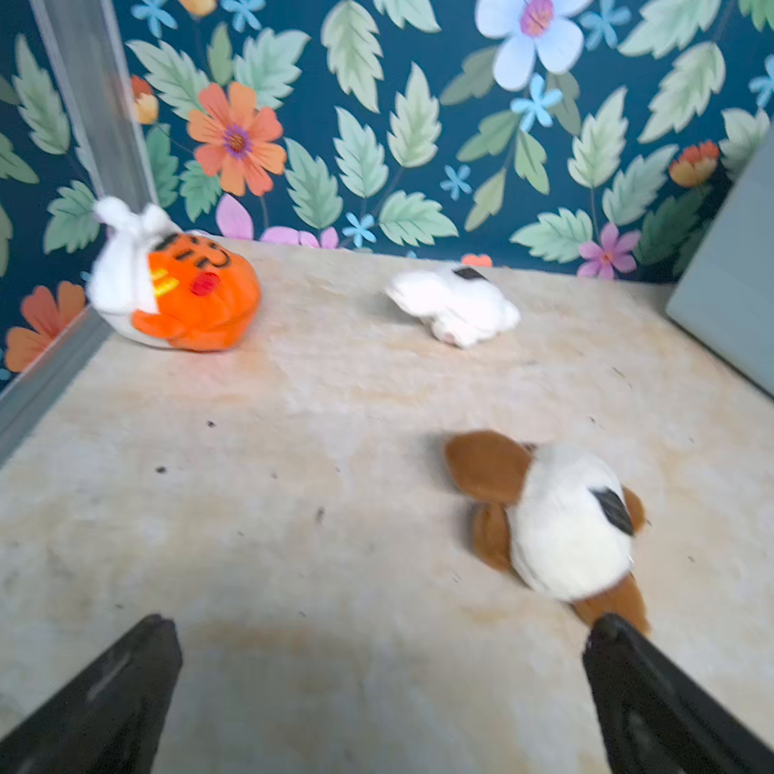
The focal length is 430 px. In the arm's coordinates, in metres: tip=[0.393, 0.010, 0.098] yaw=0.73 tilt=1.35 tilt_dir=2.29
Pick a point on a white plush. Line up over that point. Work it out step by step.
White plush: pixel (453, 304)
Where the gripper would land: (373, 748)
Gap right in the picture: about 0.044 m
Gap up in the picture: about 0.223 m
Picture right, in the arm's axes = (cos(yaw), sin(yaw)) = (cos(0.73), sin(0.73)) = (0.745, 0.667)
Picture up, in the arm's axes = (-sin(yaw), cos(yaw)) = (-0.667, 0.745)
Move = gap right * picture right + gap up * picture up = 0.044 * (0.745, 0.667) + 0.223 * (-0.667, 0.745) = (-0.116, 0.195) m
Target = tip + move = (0.393, 0.010) + (-0.116, 0.195) = (0.277, 0.205) m
Length of the move = sqrt((-0.116)^2 + 0.195^2) = 0.227 m
Already lined up (within 0.02 m)? 0.227 >= 0.02, so no
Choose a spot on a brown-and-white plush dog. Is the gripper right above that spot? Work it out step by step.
Brown-and-white plush dog: pixel (562, 524)
Where the gripper would land: (373, 748)
Gap right in the picture: about 0.074 m
Gap up in the picture: about 0.063 m
Picture right, in the arm's axes = (cos(yaw), sin(yaw)) = (cos(0.73), sin(0.73)) = (0.745, 0.667)
Picture up, in the arm's axes = (-sin(yaw), cos(yaw)) = (-0.667, 0.745)
Move = gap right * picture right + gap up * picture up = 0.074 * (0.745, 0.667) + 0.063 * (-0.667, 0.745) = (0.013, 0.096) m
Target = tip + move = (0.393, 0.010) + (0.013, 0.096) = (0.406, 0.106) m
Length of the move = sqrt(0.013^2 + 0.096^2) = 0.097 m
Lined up (within 0.02 m)? 0.097 >= 0.02, so no
